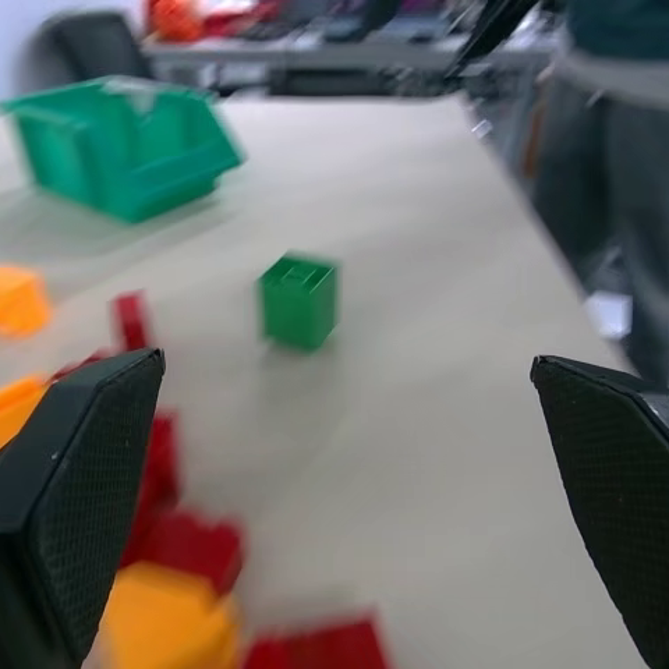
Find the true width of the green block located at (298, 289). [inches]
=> about 1.6 in
